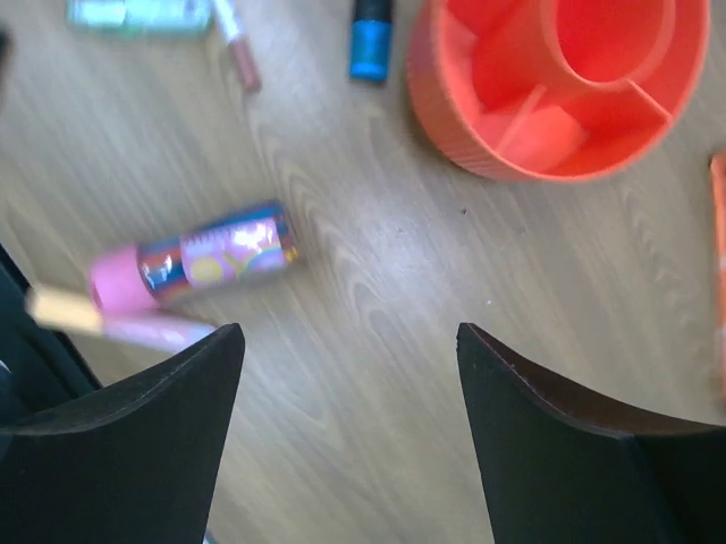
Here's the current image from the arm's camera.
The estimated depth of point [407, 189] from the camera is 322 mm.
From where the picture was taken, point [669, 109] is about 215 mm away.
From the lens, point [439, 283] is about 335 mm away.
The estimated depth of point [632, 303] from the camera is 366 mm.
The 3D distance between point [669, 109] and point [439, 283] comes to 176 mm.
